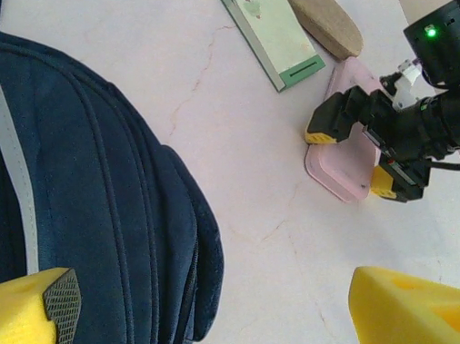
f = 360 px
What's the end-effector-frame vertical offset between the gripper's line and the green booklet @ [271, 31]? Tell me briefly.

Jog 0.6in up.

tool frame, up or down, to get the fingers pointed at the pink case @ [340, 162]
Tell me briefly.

Move down.

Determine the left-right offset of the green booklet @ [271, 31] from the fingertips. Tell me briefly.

Roughly 3.0in to the right for the green booklet @ [271, 31].

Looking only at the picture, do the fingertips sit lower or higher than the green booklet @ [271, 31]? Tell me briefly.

In the picture, the fingertips appear lower than the green booklet @ [271, 31].

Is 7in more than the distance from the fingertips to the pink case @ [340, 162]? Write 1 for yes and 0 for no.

0

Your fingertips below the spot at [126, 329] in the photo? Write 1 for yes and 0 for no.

0.

